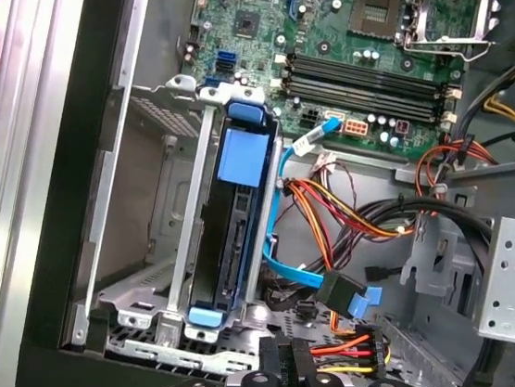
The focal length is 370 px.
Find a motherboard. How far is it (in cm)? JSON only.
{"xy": [320, 45], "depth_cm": 32.2}
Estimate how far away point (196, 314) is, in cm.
18.2
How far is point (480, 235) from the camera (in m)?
0.236
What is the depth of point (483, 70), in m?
0.331
